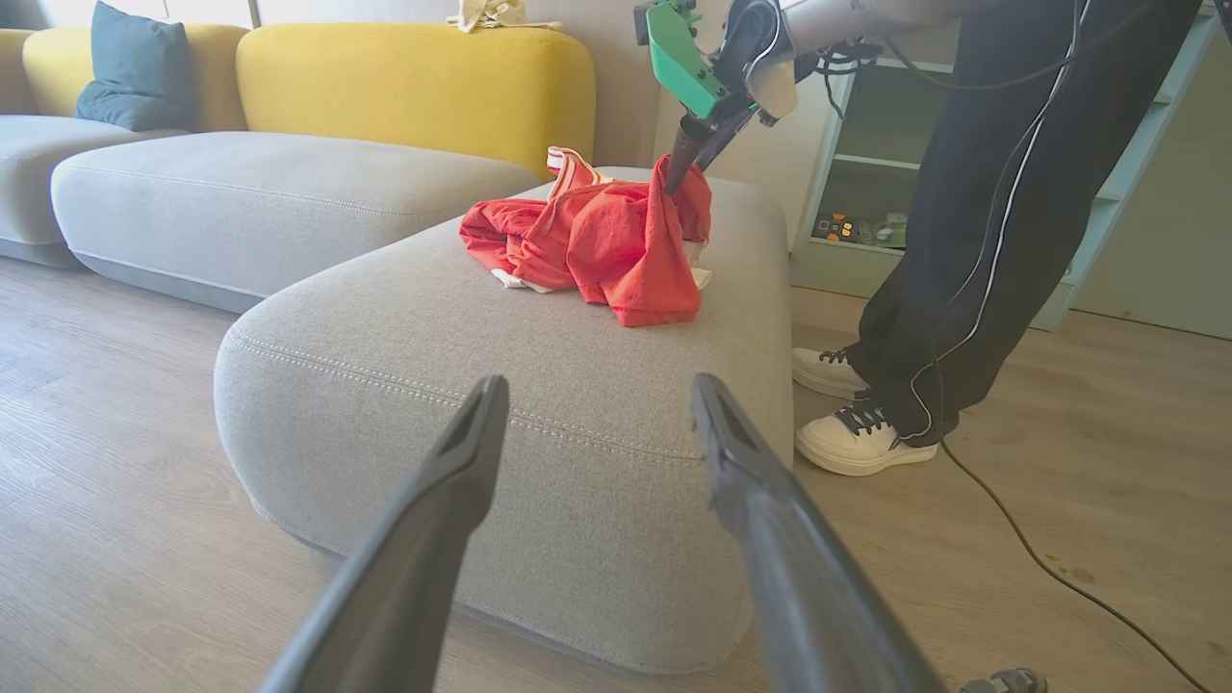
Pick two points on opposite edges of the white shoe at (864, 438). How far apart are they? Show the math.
Real span ~ 12.6 cm
Endpoints: (856, 402), (873, 472)
Span in pixels = sqrt((873 - 856)**2 + (472 - 402)**2) = 72 px
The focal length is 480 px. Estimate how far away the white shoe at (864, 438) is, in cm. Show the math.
Depth = focal length * real span / span in pixels = 480 * 12.6 / 72 = 84.0 cm
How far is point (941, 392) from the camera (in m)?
0.773
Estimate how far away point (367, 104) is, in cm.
134.3
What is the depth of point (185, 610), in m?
0.524
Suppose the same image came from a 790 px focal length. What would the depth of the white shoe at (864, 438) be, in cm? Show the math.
Depth = focal length * real span / span in pixels = 790 * 12.6 / 72 = 138.2 cm
